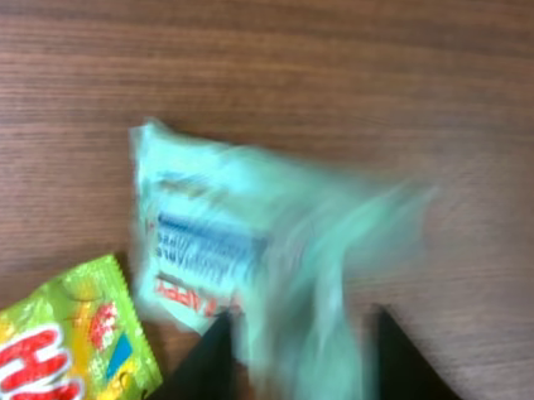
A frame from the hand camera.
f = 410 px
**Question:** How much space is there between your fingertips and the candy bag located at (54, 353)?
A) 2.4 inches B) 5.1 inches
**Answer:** B) 5.1 inches

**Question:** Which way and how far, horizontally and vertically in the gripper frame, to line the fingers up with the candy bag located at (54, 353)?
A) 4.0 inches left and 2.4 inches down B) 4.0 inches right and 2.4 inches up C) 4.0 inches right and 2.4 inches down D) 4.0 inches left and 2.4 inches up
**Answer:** A) 4.0 inches left and 2.4 inches down

